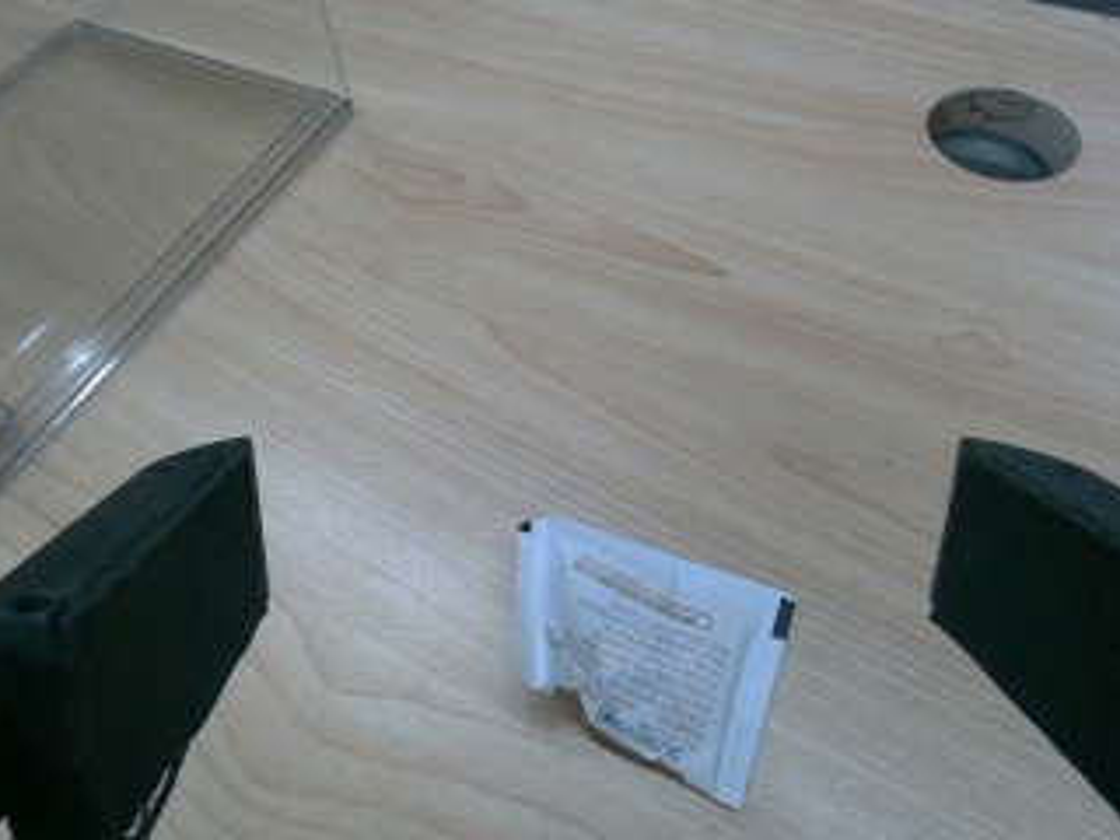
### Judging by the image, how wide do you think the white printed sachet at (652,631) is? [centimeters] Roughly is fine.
6 cm.

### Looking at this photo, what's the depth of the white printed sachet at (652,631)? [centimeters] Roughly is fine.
18 cm.

